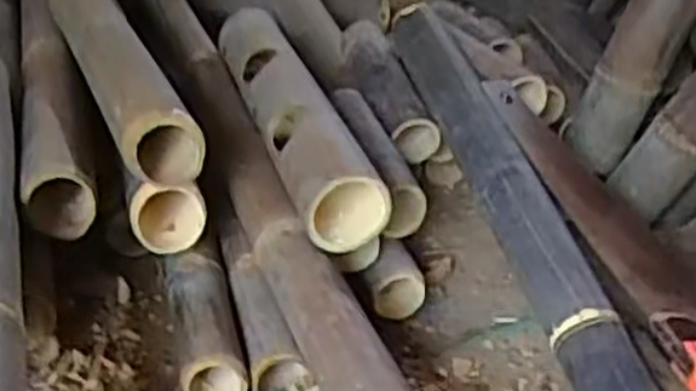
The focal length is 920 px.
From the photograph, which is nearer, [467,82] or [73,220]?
[73,220]

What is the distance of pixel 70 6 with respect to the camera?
1040 mm

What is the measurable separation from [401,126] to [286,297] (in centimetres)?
35.2

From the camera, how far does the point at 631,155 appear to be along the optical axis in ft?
3.528

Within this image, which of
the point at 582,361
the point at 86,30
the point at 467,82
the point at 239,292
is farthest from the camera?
the point at 467,82

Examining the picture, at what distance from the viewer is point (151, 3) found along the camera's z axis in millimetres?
1349

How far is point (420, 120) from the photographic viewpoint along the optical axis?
3.456 ft

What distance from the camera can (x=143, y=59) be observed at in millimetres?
912

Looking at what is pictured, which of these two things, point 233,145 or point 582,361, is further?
point 233,145

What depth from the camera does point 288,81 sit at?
3.077ft

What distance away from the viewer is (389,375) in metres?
0.654

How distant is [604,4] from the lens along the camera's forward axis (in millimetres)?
1529

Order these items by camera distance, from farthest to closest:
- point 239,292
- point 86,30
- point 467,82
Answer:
point 467,82 > point 86,30 > point 239,292

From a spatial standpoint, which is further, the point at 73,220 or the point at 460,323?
the point at 460,323

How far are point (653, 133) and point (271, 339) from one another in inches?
20.67

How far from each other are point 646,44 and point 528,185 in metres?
0.262

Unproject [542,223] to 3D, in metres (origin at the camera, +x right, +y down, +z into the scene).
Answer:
(0.182, 0.027, 0.887)

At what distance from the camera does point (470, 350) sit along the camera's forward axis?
34.87 inches

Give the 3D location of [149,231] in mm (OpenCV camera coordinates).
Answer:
(-182, 33, 836)

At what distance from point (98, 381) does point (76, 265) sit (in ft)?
0.540

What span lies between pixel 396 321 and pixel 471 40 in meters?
0.430

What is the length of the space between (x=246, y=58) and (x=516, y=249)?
1.365ft

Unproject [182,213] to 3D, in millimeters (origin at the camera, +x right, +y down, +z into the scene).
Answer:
(-153, 17, 844)
